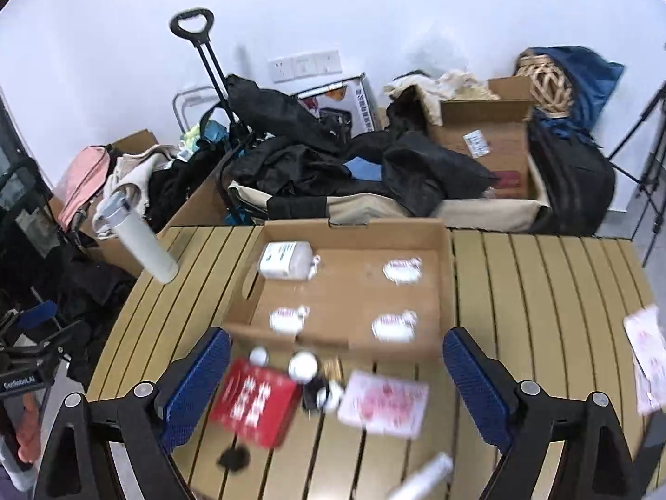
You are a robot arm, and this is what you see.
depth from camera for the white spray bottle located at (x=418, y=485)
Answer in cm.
23.5 centimeters
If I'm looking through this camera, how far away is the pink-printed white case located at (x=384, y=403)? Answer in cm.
31.8 centimeters
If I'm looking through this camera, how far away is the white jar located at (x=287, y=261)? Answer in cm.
46.4 centimeters
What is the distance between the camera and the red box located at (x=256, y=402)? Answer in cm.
33.2 centimeters
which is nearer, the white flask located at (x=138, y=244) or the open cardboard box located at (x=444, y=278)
The open cardboard box
